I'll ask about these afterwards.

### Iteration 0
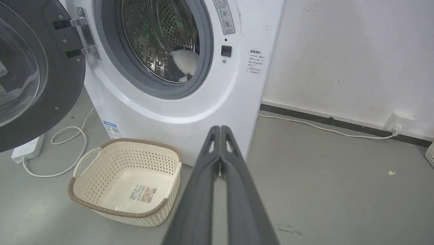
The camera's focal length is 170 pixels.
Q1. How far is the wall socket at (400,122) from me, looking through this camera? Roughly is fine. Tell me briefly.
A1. About 763mm from the camera.

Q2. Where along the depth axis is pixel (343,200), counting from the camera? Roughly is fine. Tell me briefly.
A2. Roughly 596mm.

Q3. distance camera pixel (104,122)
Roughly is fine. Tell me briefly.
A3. Estimated at 679mm.


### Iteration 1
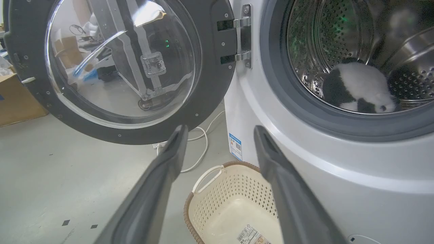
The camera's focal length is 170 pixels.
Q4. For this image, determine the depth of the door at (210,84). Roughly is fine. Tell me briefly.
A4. Approximately 409mm.

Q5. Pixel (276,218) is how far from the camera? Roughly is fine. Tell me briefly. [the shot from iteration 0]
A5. Close to 549mm.


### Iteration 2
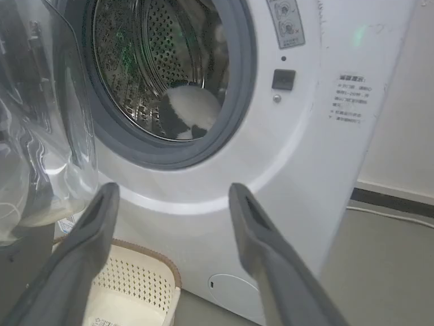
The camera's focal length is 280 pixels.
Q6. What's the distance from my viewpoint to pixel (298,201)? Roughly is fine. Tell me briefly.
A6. Looks like 371mm.

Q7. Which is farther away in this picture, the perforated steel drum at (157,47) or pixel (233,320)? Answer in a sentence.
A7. The perforated steel drum at (157,47) is deeper.

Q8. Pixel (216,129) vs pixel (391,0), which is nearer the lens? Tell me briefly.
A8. Should be pixel (391,0).

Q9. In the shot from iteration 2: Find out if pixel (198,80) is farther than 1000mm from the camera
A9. No.

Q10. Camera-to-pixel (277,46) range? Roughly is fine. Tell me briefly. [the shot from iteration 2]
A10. Maybe 313mm.

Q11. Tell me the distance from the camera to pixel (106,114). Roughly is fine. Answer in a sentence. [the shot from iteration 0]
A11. It's roughly 634mm from the lens.

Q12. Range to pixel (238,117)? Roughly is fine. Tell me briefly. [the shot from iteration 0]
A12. 429mm or so.

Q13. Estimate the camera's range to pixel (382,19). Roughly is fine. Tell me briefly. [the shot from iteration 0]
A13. About 587mm from the camera.

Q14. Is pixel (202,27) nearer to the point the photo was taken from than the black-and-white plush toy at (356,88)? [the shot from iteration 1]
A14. Yes.

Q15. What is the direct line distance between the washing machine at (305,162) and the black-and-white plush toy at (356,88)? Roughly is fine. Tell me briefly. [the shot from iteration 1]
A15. About 241mm.

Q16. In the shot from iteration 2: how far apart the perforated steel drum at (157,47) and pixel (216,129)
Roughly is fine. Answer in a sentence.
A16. The distance is about 467mm.

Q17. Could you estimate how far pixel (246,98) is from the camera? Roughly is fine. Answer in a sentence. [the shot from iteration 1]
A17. I'd estimate 459mm.

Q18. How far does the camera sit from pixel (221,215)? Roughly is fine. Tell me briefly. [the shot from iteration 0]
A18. Estimated at 551mm.

